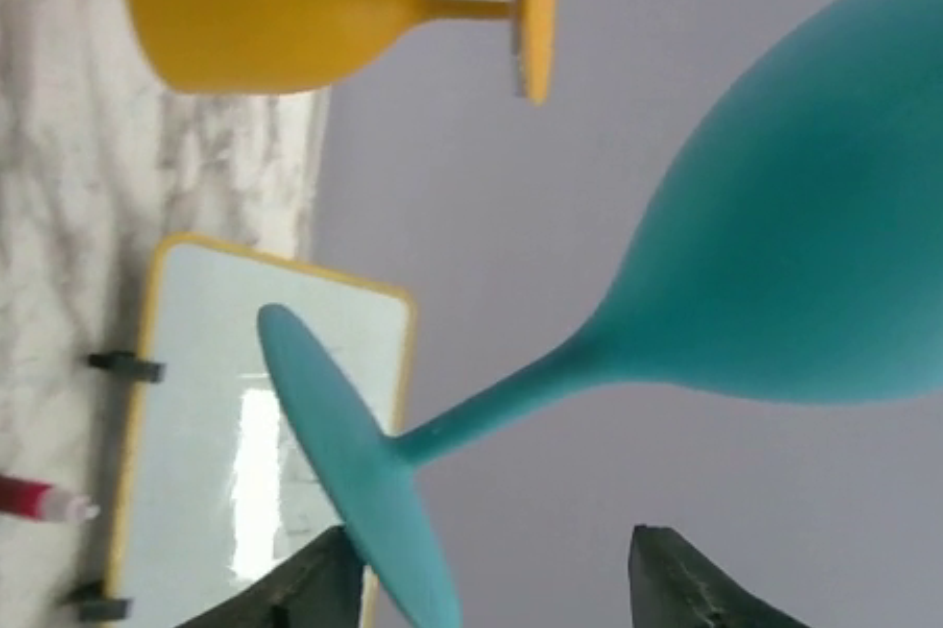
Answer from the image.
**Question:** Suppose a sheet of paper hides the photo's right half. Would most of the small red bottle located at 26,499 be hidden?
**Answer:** no

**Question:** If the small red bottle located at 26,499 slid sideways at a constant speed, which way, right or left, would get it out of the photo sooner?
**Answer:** left

